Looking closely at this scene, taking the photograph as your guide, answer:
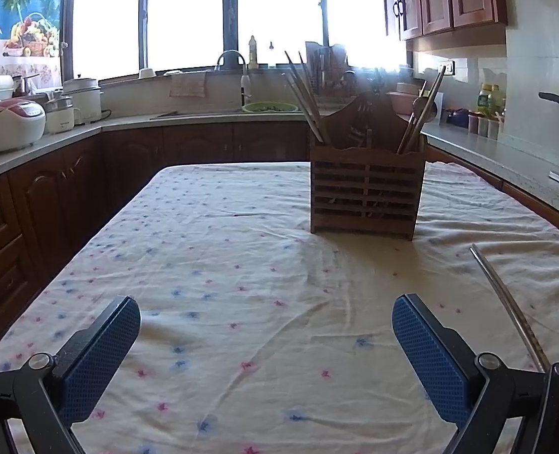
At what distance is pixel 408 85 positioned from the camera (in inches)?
66.19

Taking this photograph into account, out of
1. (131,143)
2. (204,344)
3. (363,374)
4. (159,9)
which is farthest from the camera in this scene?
(159,9)

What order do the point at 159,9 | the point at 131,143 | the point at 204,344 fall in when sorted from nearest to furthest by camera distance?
the point at 204,344 < the point at 131,143 < the point at 159,9

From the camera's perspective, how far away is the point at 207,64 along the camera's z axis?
1927 millimetres

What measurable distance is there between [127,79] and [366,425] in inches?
93.24

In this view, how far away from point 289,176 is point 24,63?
6.599ft

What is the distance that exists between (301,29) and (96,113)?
1505 mm

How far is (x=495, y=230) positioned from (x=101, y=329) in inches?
20.05

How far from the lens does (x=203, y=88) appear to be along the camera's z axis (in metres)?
1.797

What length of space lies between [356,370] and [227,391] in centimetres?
9.4

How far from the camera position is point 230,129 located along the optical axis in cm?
141.8

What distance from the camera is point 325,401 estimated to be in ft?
0.597

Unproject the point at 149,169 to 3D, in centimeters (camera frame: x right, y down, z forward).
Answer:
(-67.1, -28.9, 147.5)

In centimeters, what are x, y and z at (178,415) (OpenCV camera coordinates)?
(-6.3, 12.4, 16.6)

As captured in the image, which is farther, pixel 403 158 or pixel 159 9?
pixel 159 9

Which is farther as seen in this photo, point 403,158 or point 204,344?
point 403,158

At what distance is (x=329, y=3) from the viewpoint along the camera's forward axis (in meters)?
1.767

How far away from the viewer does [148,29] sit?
177.5cm

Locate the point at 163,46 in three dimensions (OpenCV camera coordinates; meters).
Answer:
(-0.833, -1.298, 1.846)

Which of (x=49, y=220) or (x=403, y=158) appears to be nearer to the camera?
(x=403, y=158)

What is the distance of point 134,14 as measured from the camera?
5.552ft

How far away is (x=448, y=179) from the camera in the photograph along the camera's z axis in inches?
25.02

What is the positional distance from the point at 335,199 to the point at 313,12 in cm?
204.2
